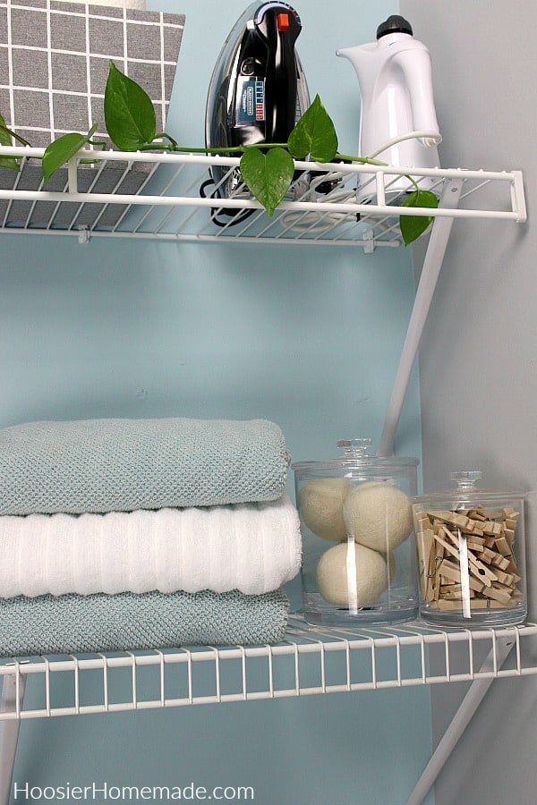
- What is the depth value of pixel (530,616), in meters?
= 1.34
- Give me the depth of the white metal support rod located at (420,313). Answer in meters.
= 1.47
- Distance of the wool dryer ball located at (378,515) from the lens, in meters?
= 1.31
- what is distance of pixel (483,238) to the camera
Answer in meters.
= 1.43
